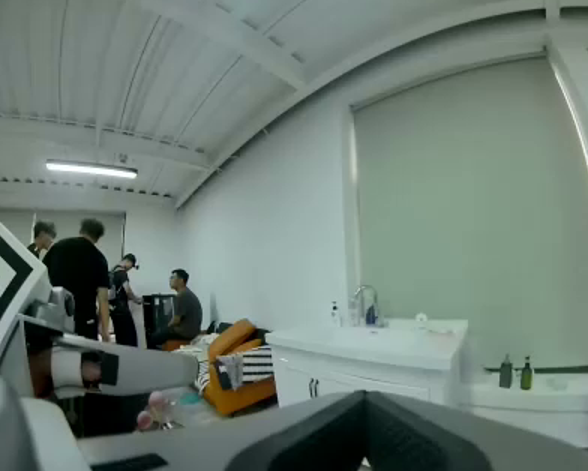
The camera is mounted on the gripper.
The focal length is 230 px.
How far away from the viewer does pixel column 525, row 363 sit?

approx. 0.589 metres

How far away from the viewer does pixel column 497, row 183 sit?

approx. 0.945 metres

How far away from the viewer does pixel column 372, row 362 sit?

approx. 0.731 metres

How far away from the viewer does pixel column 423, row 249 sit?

approx. 1.225 metres

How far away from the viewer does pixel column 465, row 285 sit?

approx. 0.999 metres

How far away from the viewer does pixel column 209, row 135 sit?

approx. 2.850 metres

